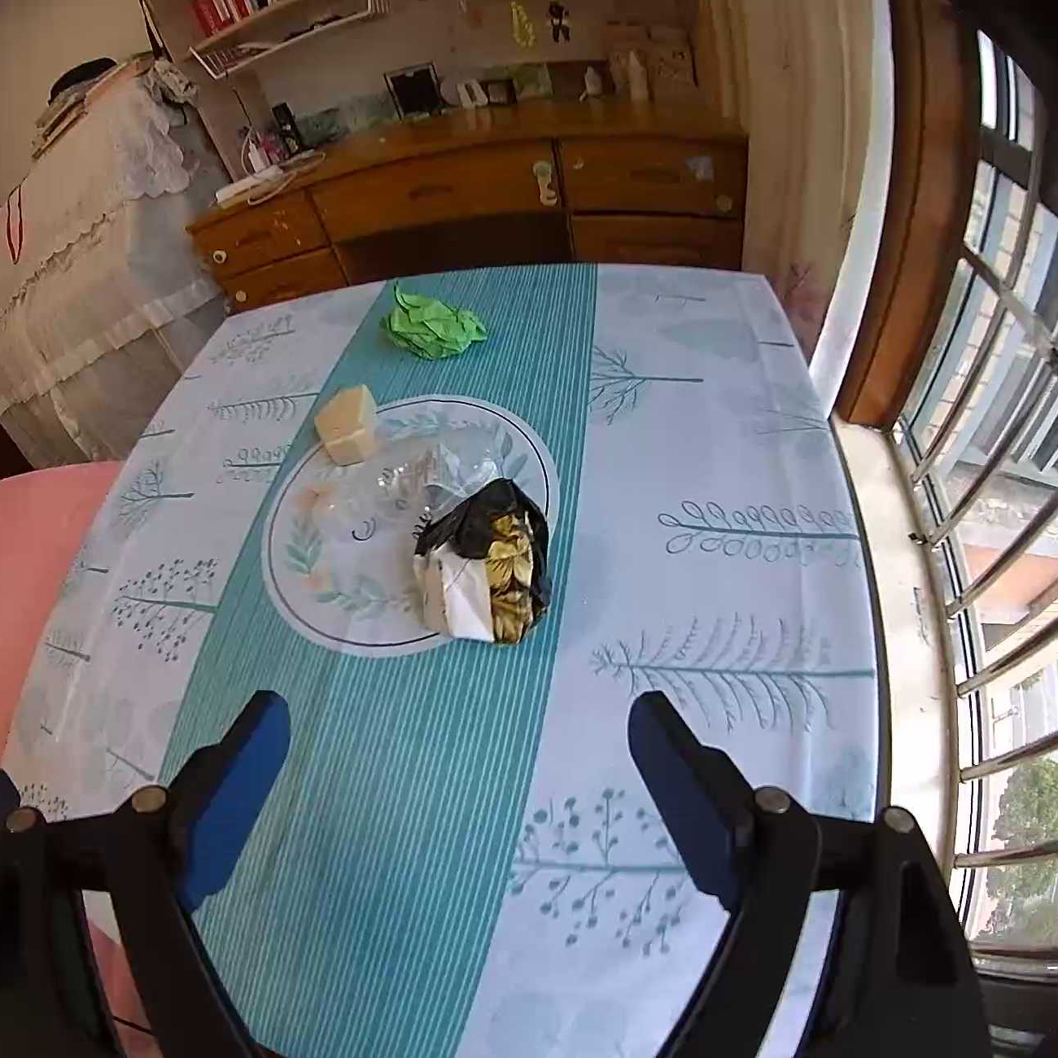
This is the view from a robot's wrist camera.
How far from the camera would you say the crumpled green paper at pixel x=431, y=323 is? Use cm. 35.8 cm from the camera.
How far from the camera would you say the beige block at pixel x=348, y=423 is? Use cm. 33.8 cm from the camera.
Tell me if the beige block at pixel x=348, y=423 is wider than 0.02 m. yes
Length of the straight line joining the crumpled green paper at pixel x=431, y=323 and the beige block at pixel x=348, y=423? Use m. Somewhere around 0.107 m.
